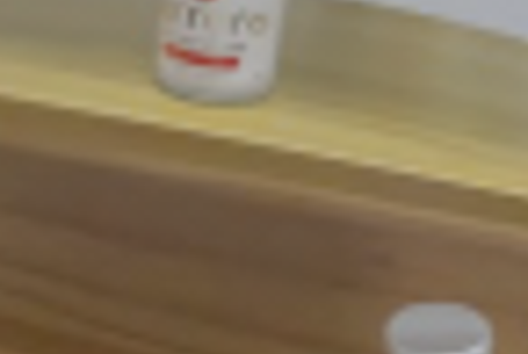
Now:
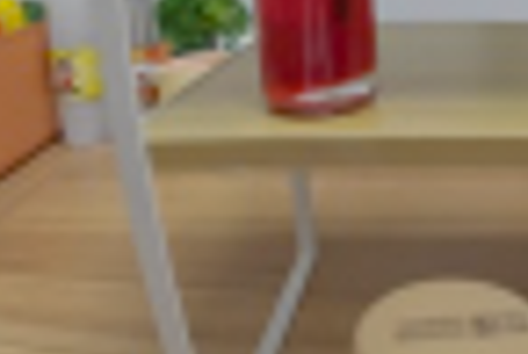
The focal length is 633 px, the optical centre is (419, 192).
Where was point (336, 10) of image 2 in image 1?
out of view
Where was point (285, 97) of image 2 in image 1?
out of view
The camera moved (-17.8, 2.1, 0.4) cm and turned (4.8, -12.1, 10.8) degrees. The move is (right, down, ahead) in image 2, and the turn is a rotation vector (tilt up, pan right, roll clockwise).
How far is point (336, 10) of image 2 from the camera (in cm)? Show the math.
Match in image 1: out of view, so can't triangulate
Depth ≈ 18.6 cm
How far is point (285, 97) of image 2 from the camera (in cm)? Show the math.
Match in image 1: out of view, so can't triangulate
Depth ≈ 19.4 cm
